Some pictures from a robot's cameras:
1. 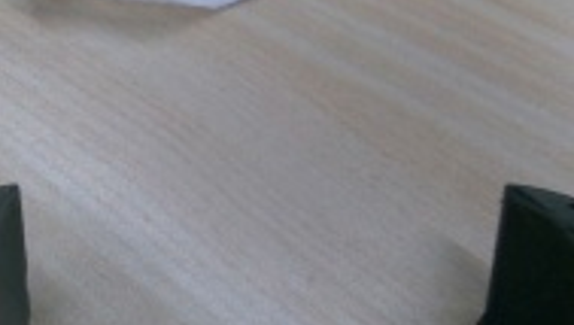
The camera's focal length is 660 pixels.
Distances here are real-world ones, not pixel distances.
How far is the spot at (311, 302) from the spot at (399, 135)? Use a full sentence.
A straight line from the spot at (311, 302) to the spot at (399, 135) would be 3.6 centimetres long.
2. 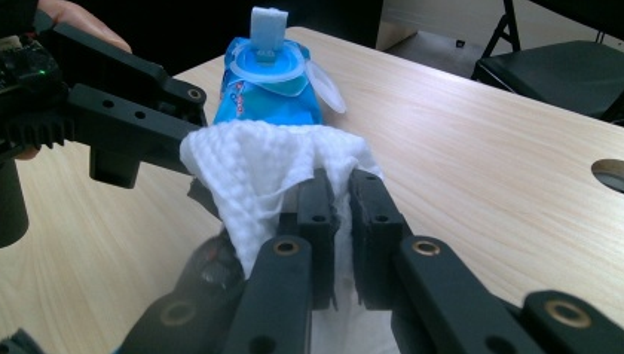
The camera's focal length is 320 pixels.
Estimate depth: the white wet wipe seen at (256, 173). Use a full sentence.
The photo places the white wet wipe seen at (256, 173) at a depth of 9.7 centimetres.
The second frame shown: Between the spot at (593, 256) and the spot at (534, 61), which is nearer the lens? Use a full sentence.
Of the spot at (534, 61) and the spot at (593, 256), the one in front from the camera's view is the spot at (593, 256).
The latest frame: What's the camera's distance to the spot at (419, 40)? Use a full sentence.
The distance between the lens and the spot at (419, 40) is 193.2 centimetres.
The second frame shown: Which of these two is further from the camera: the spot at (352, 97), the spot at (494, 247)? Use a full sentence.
Checking the spot at (352, 97) against the spot at (494, 247), the farther from the camera turns out to be the spot at (352, 97).
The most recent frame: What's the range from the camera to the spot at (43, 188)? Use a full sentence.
The distance between the lens and the spot at (43, 188) is 35.0 centimetres.
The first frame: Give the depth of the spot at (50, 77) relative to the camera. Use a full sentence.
The camera's distance to the spot at (50, 77) comes out to 12.2 centimetres.
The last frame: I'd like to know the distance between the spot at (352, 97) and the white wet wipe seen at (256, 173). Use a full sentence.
The 3D distance between the spot at (352, 97) and the white wet wipe seen at (256, 173) comes to 35.6 centimetres.
